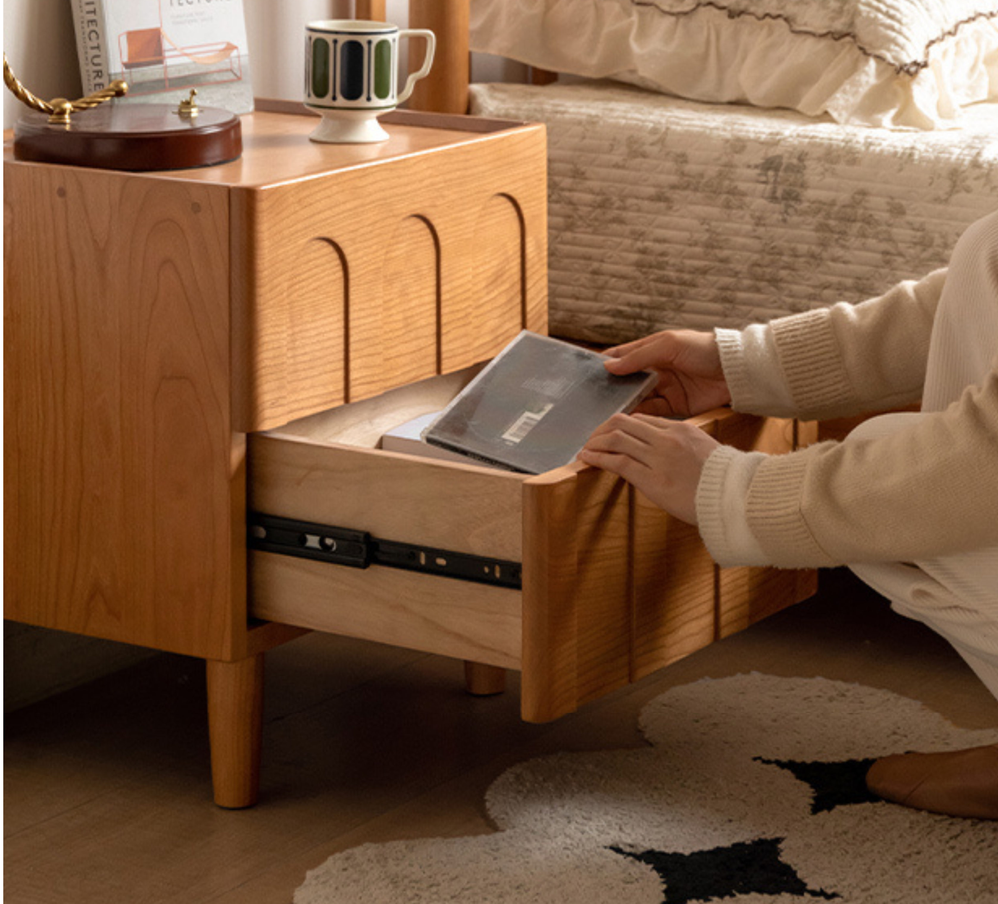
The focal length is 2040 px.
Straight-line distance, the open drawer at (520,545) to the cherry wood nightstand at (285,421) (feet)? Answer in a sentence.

A string stretched from the open drawer at (520,545) to the cherry wood nightstand at (285,421) would measure 0.8ft.

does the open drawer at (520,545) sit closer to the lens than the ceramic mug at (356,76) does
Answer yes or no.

Yes

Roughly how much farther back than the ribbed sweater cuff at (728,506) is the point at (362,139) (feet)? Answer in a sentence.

Relative to the ribbed sweater cuff at (728,506), the point at (362,139) is further back by 0.9ft.

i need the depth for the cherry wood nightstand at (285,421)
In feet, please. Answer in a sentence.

The estimated depth of the cherry wood nightstand at (285,421) from the camera is 5.2ft.

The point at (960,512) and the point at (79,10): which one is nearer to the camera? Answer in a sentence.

From the camera's viewpoint, the closer of the point at (960,512) and the point at (79,10) is the point at (960,512).

